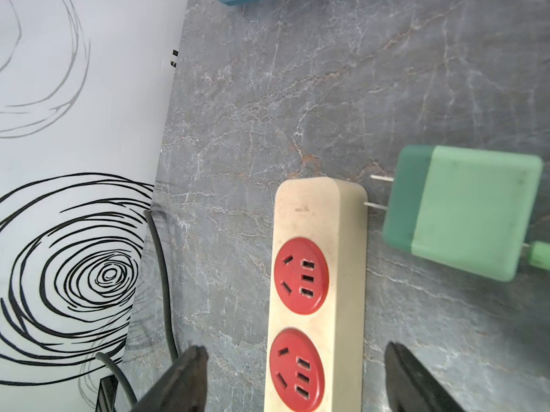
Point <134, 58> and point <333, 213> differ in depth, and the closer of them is point <333, 213>.
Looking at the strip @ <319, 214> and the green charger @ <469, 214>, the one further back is the strip.
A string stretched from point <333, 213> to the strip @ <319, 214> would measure 0.3 inches.
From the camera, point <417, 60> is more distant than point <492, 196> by 1.8 inches.
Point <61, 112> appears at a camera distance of 14.2 inches.
